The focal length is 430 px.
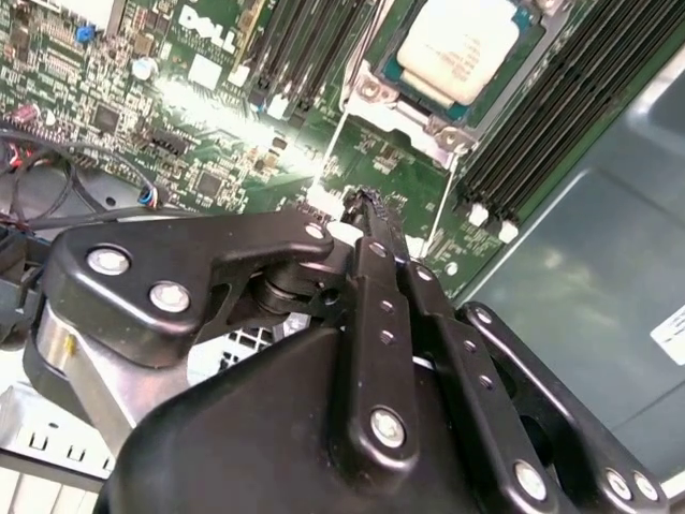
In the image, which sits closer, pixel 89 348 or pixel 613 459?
pixel 89 348

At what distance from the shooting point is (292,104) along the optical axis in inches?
7.76

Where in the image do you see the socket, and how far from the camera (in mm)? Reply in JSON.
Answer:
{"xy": [368, 91], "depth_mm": 200}

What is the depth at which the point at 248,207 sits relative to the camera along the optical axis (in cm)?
23.9

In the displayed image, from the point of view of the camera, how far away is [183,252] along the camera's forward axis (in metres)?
0.084

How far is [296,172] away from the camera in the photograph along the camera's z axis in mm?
228

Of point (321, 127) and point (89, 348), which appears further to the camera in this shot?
point (321, 127)

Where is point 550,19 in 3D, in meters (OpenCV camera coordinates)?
(0.093, -0.106, 0.188)

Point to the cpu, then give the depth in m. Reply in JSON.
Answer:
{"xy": [462, 45], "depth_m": 0.187}

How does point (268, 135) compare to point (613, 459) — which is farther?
point (268, 135)

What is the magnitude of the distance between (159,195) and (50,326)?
176mm

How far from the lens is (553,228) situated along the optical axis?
22.2 centimetres

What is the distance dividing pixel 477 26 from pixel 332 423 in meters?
0.182

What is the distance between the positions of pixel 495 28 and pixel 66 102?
0.680 feet

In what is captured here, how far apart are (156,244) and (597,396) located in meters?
0.163

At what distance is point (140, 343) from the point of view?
0.068 metres

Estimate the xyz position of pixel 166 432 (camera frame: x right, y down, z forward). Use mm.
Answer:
(-23, 23, 55)

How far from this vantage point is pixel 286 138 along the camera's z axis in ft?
0.716

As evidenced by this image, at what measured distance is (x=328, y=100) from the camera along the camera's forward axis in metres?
0.208
